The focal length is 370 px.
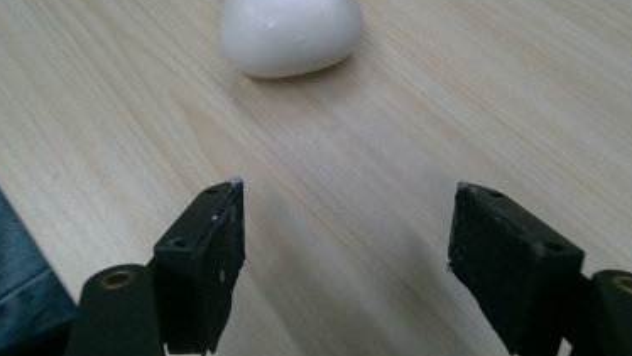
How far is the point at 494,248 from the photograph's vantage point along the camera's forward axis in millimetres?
78

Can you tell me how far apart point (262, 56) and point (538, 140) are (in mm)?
103

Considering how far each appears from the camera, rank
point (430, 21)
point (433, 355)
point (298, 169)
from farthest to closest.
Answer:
point (430, 21), point (298, 169), point (433, 355)

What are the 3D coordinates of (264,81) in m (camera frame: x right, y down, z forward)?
(-0.020, -0.038, 0.144)

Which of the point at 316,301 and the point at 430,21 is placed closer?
the point at 316,301

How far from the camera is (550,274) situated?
6.5cm

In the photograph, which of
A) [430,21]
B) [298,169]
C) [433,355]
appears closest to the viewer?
[433,355]

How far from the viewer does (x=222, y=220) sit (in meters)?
0.077

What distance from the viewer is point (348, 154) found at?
133 mm

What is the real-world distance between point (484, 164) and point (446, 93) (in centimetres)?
3.1

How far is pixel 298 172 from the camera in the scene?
13.1 cm

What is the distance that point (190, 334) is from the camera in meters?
0.068

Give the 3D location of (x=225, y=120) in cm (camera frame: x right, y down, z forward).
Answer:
(-3.4, -2.2, 13.9)

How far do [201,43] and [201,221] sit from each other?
0.342 ft

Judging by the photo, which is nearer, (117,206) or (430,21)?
(117,206)

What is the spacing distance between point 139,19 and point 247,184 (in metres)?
0.092

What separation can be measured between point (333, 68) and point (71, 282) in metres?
0.120

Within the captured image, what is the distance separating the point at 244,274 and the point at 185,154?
4.9cm

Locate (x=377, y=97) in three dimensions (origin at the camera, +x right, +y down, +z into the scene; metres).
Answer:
(0.024, -0.031, 0.141)

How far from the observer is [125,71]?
0.483 ft

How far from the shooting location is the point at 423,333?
0.112 meters

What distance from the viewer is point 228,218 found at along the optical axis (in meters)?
0.082

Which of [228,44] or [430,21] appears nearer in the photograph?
[228,44]
